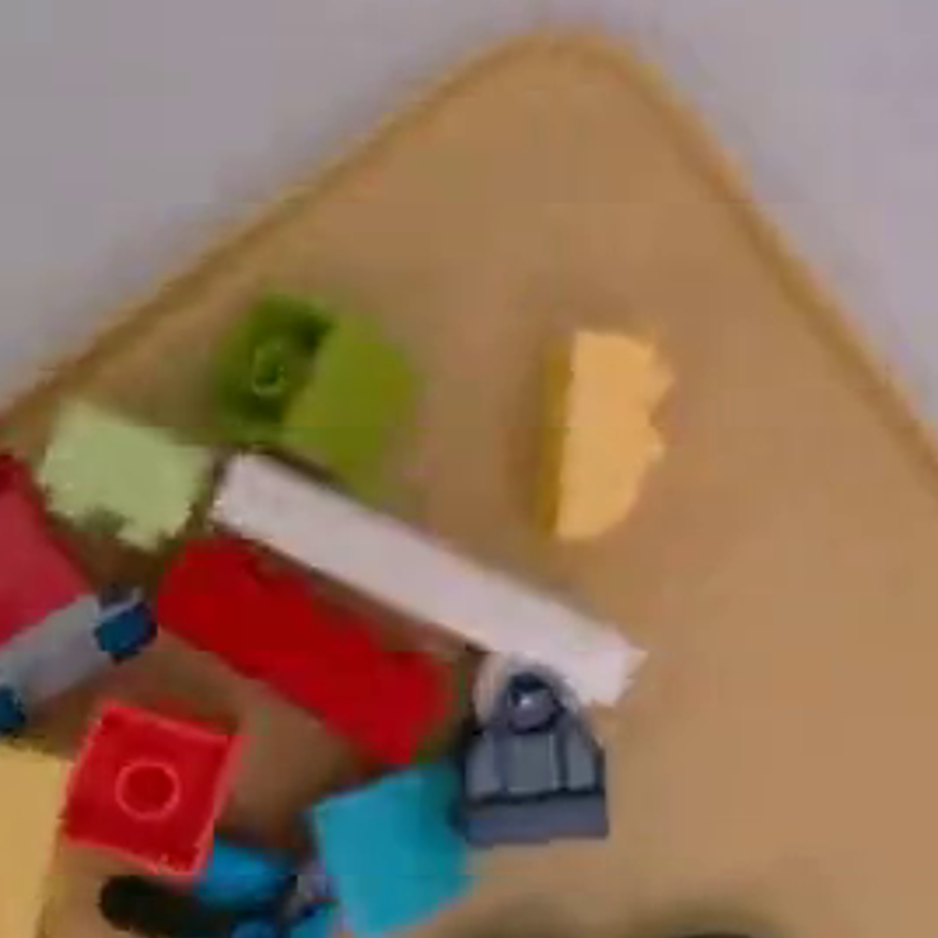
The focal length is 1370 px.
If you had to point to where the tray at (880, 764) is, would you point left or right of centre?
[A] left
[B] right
B
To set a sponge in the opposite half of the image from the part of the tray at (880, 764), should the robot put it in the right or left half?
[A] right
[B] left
B
